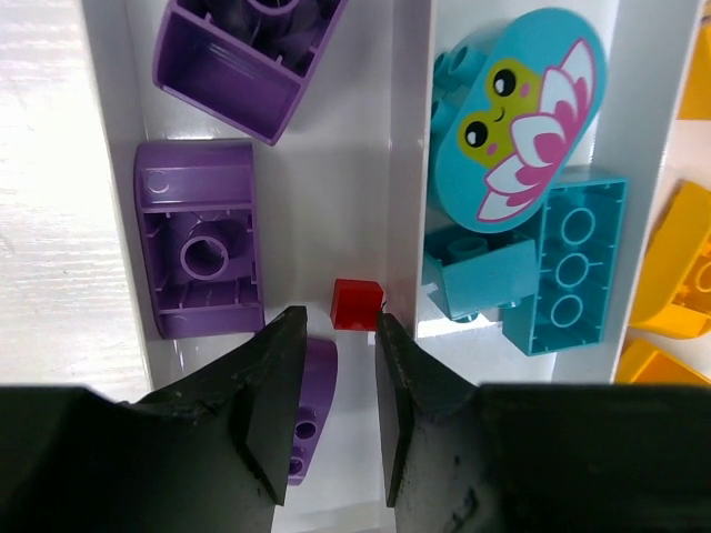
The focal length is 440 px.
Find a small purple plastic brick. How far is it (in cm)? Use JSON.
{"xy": [196, 202], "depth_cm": 12.0}
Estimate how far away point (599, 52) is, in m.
0.119
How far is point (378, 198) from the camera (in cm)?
15.2
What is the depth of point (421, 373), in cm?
8.9
